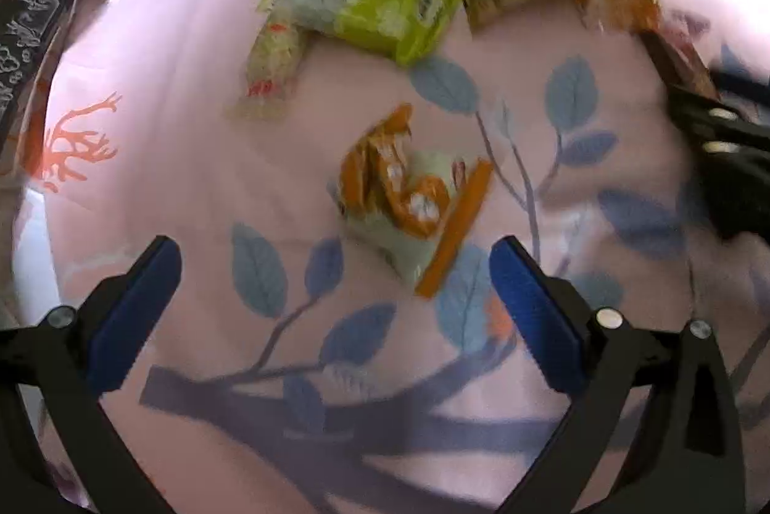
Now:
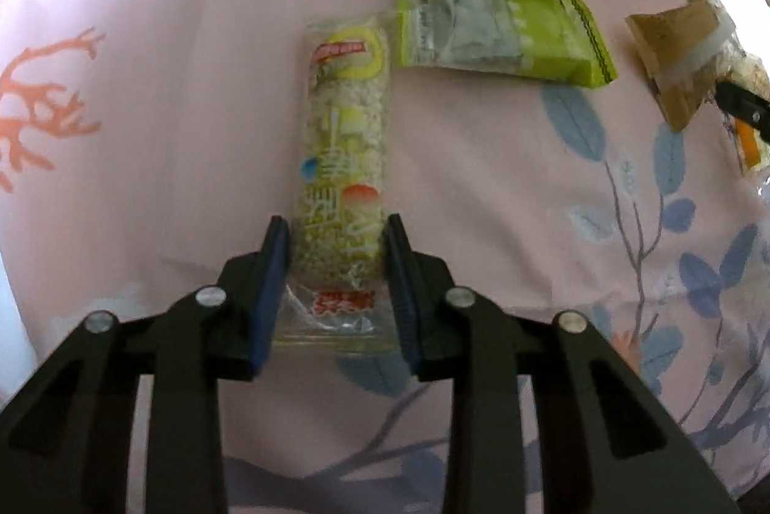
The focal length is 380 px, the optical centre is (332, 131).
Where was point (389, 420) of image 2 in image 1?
[270, 337]
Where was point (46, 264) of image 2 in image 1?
[78, 241]
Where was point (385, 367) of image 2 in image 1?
[267, 290]
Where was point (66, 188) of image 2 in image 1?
[94, 191]
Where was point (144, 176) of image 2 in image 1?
[138, 176]
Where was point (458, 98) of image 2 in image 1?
[332, 89]
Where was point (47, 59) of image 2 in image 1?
[85, 116]
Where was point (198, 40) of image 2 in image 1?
[174, 88]
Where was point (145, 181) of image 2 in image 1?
[138, 179]
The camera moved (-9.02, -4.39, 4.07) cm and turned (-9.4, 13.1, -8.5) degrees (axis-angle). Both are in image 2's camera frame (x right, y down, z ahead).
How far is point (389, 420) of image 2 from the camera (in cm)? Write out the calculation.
In image 1: (270, 337)
Lens distortion: too large to triangulate
Depth: about 10.3 cm
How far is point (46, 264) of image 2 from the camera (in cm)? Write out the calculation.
In image 1: (78, 241)
Lens distortion: too large to triangulate
Depth: about 12.2 cm
